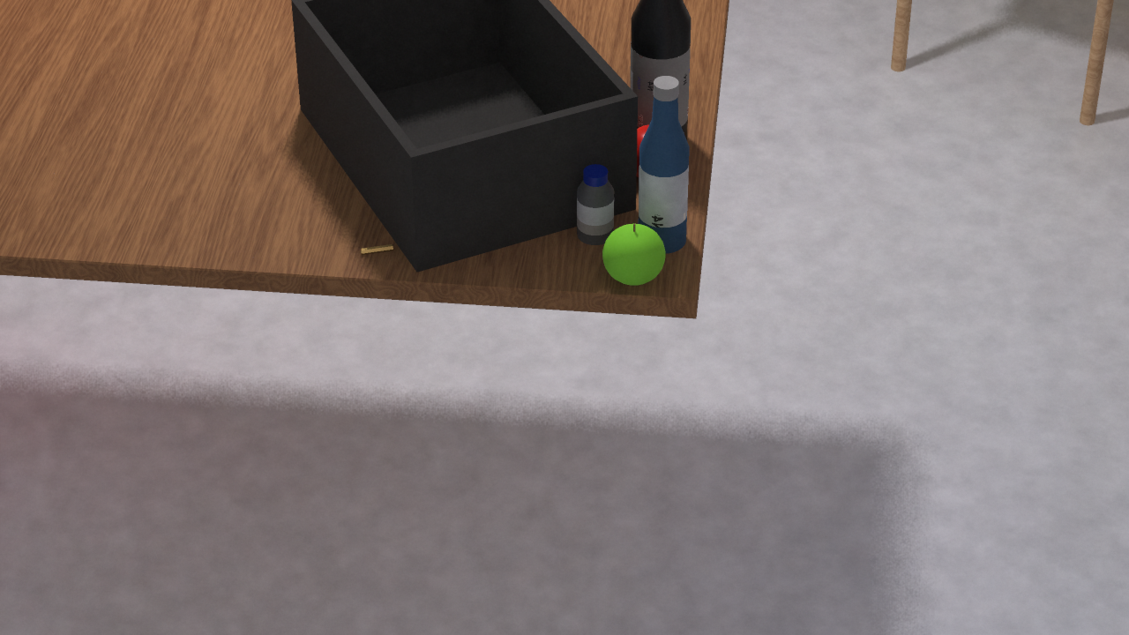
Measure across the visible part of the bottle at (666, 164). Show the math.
Actual size ≈ 5.8 cm
Opposite edges: (640, 164), (688, 165)
Apparent size = √((688 - 640)² + (165 - 164)²) = 48 px
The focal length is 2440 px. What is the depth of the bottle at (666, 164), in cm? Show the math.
Distance from the camera = focal length × actual size / apparent size = 2440 × 5.8 / 48 = 294.8 cm
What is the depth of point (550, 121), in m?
2.943
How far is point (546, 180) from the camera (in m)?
2.993
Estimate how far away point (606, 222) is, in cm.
301.2
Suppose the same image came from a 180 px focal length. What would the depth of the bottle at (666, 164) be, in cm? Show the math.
Distance from the camera = focal length × actual size / apparent size = 180 × 5.8 / 48 = 21.8 cm
